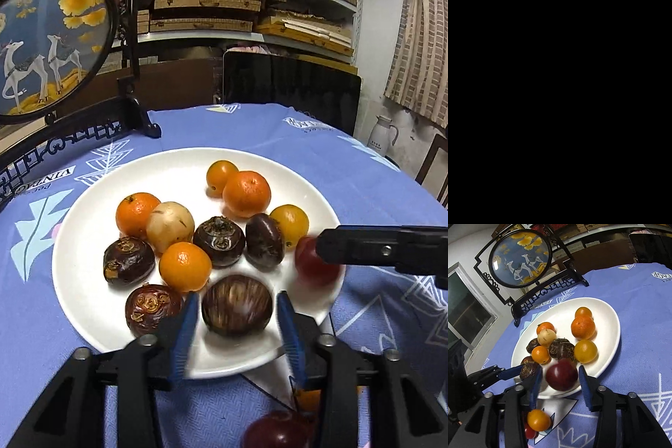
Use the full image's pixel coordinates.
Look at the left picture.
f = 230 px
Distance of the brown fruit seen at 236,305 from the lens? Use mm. It's roughly 108 mm from the lens.
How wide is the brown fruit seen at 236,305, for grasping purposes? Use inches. Roughly 1.5 in.
